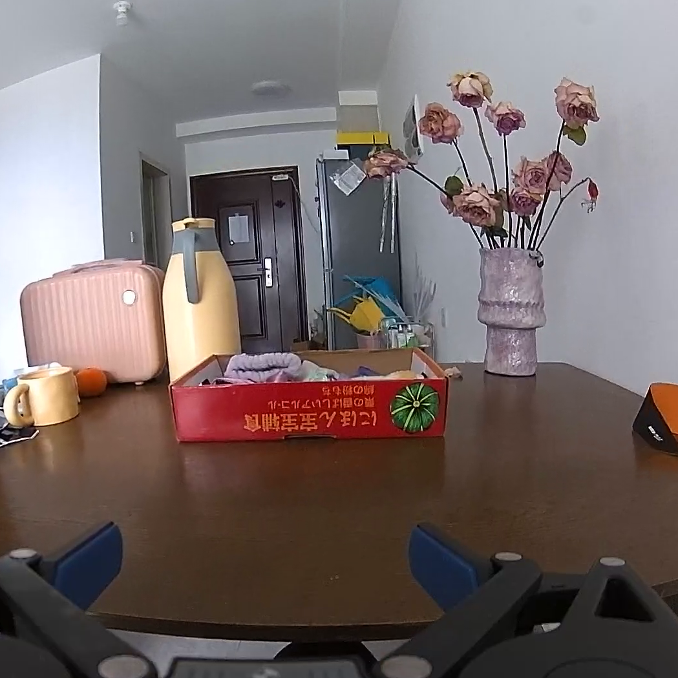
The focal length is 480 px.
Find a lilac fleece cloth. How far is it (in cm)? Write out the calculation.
Pixel: (264, 366)
Edges: (226, 369), (300, 366)
Apparent span = √((300 − 226)² + (369 − 366)²) = 74 px
Physical span ≈ 10.6 cm
Distance from the camera = focal length × physical span / apparent span = 480 × 10.6 / 74 = 68.8 cm
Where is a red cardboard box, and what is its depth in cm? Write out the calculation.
Pixel: (371, 406)
Edges: (171, 398), (446, 392)
Apparent span = √((446 − 171)² + (398 − 392)²) = 275 px
Physical span ≈ 32.4 cm
Distance from the camera = focal length × physical span / apparent span = 480 × 32.4 / 275 = 56.6 cm
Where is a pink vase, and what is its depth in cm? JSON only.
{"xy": [512, 310], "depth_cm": 78.7}
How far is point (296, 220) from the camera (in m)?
4.901
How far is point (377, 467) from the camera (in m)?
0.476
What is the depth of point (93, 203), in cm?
286.5
